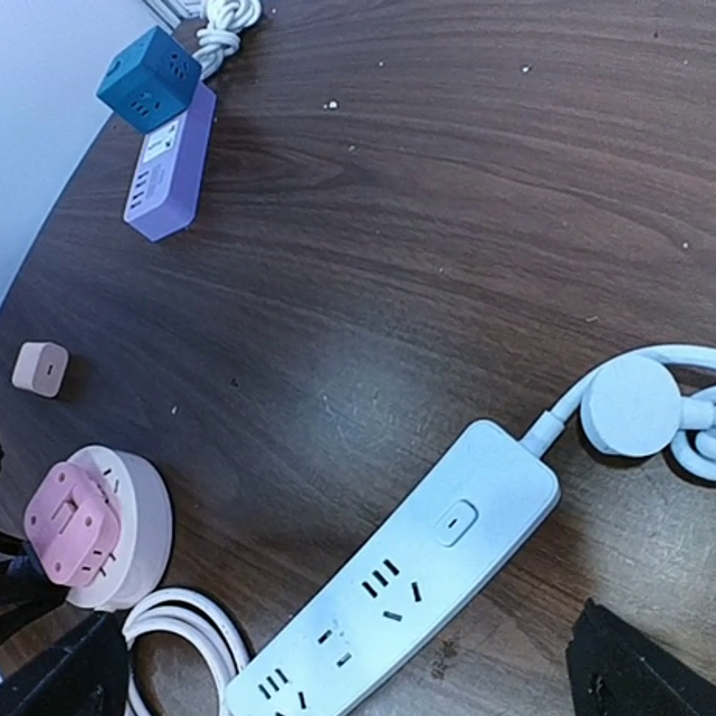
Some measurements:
> Against the white power strip, is the small pink adapter farther from or nearer to the camera? Reply farther or closer.
Farther.
> In camera terms, the target is the socket at (140, 527): what left/right, up/down and forward/back move should the plug at (73, 523) make to get there?
Right by 1.6 inches, down by 0.0 inches, forward by 0.2 inches.
> hey, is the white power strip to the right of the gripper right now? Write 1 for yes and 0 for no.
1
> To place the small pink adapter at the white power strip, which direction across the image would it travel, left or right?
Right.
> Answer up or down. In the frame, which way is the small pink adapter from the plug?
Up.
